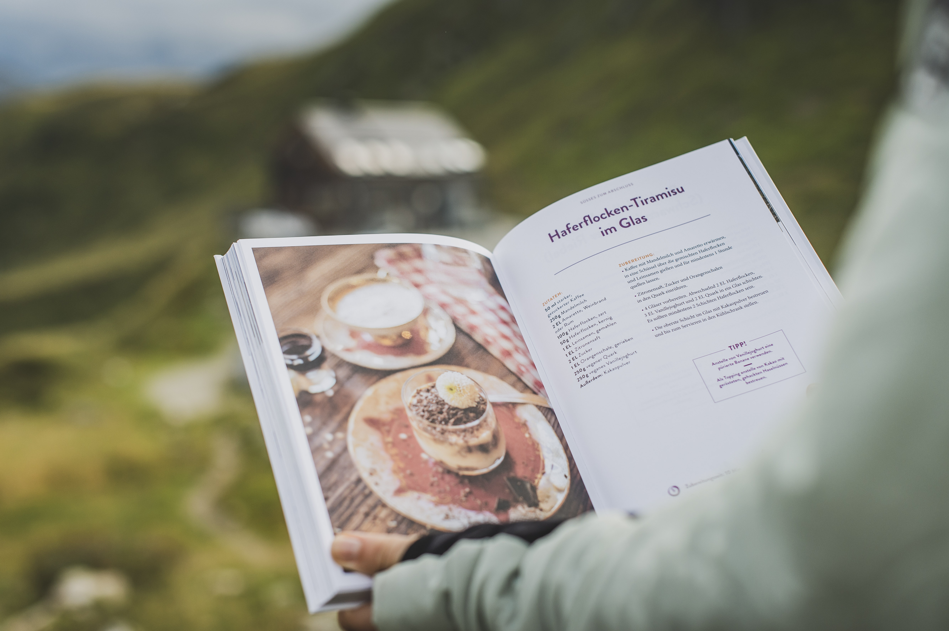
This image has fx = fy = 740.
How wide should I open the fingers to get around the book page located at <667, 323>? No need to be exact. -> Just about 189 mm.
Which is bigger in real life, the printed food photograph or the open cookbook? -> The open cookbook, in real size.
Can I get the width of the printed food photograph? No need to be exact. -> About 150 mm across.
